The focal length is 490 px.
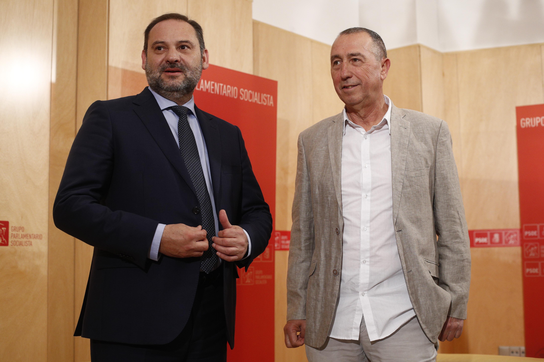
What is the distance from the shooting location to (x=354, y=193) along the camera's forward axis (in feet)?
6.65

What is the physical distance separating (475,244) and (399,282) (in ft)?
11.1

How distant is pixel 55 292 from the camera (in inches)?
127

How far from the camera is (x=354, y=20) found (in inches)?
218

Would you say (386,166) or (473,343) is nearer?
(386,166)

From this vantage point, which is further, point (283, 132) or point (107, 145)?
point (283, 132)

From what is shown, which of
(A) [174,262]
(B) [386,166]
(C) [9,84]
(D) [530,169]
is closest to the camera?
(A) [174,262]

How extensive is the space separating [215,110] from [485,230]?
3.21m

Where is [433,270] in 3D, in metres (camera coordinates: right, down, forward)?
(0.65, 0.36, 1.96)

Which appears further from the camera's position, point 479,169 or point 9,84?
point 479,169

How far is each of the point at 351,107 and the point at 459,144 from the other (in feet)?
11.1

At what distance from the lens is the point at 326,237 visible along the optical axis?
204 centimetres

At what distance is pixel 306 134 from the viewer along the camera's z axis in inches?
91.2

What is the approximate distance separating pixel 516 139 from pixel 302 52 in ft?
7.75

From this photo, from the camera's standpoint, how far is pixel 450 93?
5.22 m

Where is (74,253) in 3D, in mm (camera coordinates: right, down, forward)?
(-1347, 499, 3334)

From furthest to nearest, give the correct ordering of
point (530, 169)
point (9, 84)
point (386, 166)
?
point (530, 169) > point (9, 84) > point (386, 166)

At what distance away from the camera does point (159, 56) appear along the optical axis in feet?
6.62

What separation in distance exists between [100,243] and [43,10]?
239cm

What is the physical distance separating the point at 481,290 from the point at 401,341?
3.42 meters

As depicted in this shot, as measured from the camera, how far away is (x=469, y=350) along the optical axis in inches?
190

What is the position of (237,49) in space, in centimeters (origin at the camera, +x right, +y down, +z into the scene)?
(-28, -105, 389)

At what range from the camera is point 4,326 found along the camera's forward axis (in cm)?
299
